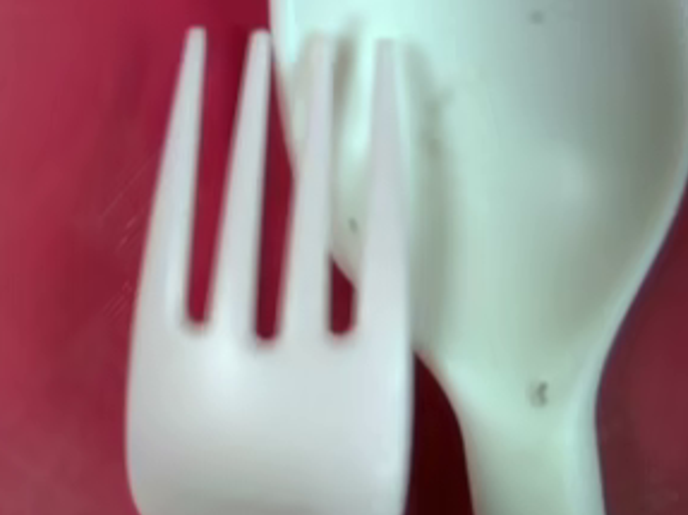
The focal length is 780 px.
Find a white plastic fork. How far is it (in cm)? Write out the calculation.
Position in the image: (269, 389)
Edges: (128, 400), (411, 400)
Size in pixels = 411 - 128 = 283 px
Real size ≈ 2.7 cm
Depth = focal length * real size / size in pixels = 780 * 2.7 / 283 = 7.4 cm
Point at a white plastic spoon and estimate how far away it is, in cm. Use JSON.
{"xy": [521, 197], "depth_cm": 6.6}
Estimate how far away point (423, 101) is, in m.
0.065
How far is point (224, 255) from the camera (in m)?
0.069
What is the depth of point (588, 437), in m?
0.076
